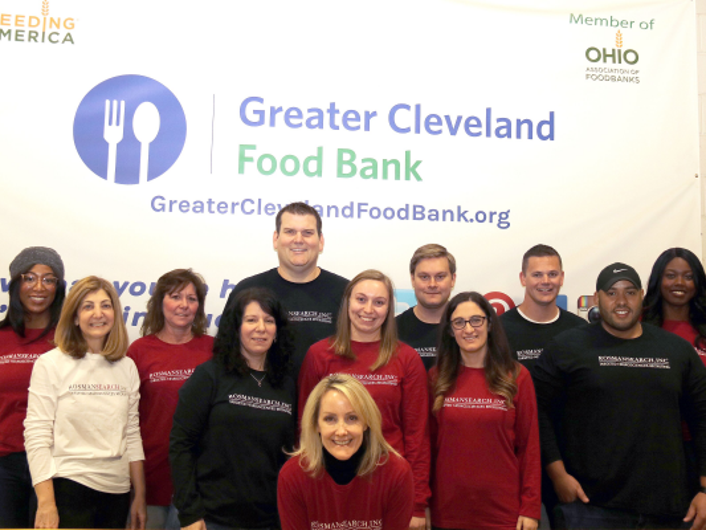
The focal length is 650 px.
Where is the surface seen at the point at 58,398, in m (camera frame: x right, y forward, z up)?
(-1.08, 2.43, -0.49)

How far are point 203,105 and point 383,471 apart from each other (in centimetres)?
228

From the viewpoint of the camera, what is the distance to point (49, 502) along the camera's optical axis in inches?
90.9

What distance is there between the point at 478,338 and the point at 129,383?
1.37 metres

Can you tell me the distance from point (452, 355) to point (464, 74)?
5.96ft

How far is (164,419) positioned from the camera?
8.63 ft

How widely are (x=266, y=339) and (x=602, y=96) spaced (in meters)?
2.53

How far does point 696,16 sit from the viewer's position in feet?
12.7

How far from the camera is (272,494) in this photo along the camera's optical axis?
91.6 inches

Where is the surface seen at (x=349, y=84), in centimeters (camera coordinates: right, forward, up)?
(-2, 365, 101)

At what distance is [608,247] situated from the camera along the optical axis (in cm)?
365

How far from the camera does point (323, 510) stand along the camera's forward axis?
2154 mm

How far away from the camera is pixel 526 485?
2445 mm

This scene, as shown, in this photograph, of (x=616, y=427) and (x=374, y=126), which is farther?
(x=374, y=126)

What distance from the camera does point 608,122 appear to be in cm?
373

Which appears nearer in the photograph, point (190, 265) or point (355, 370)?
point (355, 370)

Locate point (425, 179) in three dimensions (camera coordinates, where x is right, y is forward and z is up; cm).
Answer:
(41, 363, 48)

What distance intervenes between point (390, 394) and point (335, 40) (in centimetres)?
213

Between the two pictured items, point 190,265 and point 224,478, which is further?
point 190,265

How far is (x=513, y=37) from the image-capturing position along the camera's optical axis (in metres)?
3.73

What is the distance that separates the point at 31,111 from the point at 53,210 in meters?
0.55
